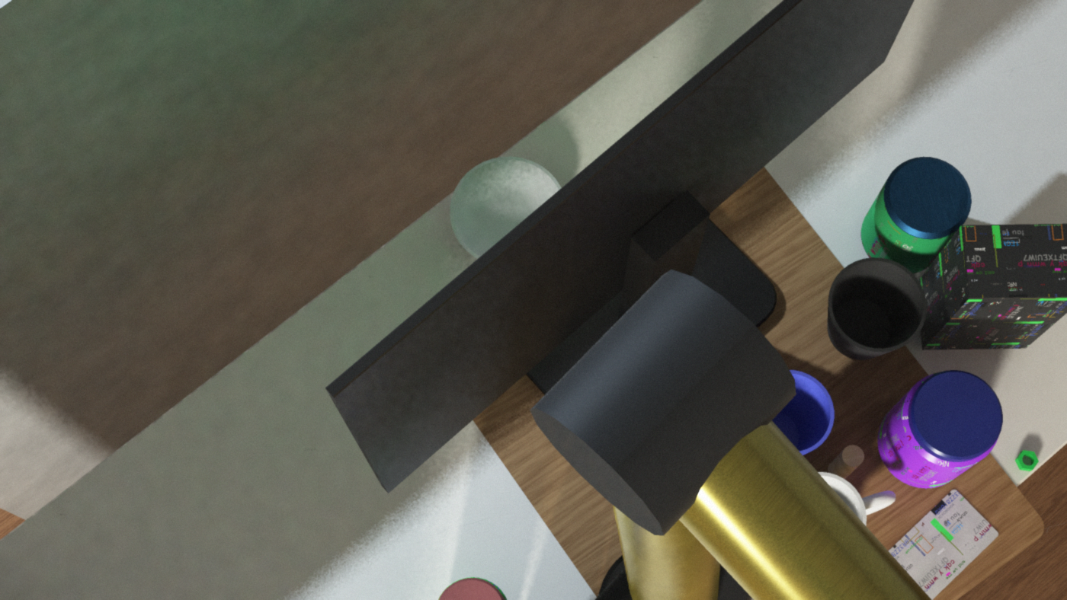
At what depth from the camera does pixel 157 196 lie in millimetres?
1501

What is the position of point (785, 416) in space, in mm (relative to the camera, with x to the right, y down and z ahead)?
(221, 103, 1402)

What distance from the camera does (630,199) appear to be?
1.073 metres

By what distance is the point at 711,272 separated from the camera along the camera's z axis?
143.3cm

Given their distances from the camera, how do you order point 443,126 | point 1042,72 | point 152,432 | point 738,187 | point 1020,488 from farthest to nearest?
point 1020,488
point 443,126
point 1042,72
point 152,432
point 738,187

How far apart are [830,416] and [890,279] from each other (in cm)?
15.5

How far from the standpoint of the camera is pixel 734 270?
1.433 metres

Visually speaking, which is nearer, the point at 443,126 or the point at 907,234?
the point at 907,234

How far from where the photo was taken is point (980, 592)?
199.2cm

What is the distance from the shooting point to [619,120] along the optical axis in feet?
4.875

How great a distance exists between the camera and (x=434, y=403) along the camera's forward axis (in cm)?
112.3

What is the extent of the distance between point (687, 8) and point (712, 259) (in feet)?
2.582

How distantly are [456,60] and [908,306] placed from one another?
60.1cm

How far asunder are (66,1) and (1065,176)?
35.00 inches

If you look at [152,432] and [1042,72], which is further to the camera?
[1042,72]

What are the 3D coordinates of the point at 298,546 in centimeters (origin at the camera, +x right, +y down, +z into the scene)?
(-20.3, 21.2, 137.7)

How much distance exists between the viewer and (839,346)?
4.591 ft
